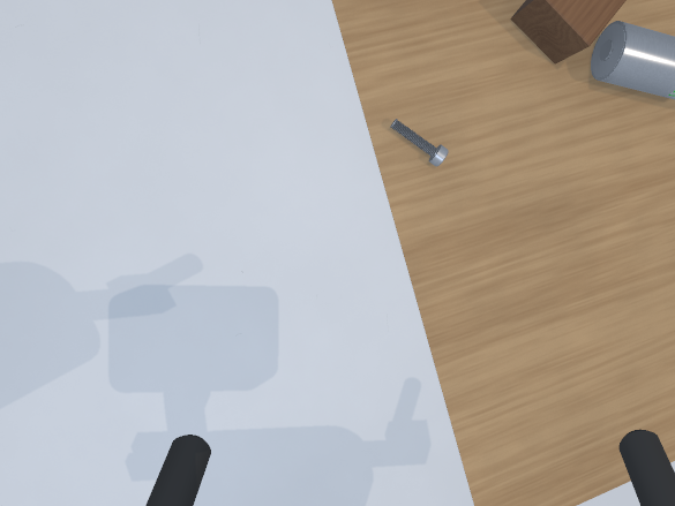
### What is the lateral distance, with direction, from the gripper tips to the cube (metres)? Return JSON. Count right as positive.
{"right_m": 0.083}

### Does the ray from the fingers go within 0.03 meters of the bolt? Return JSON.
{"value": true}

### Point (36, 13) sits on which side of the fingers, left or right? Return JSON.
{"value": "left"}

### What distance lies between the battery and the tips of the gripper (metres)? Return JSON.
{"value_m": 0.263}

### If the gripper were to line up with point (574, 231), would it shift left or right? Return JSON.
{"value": "right"}

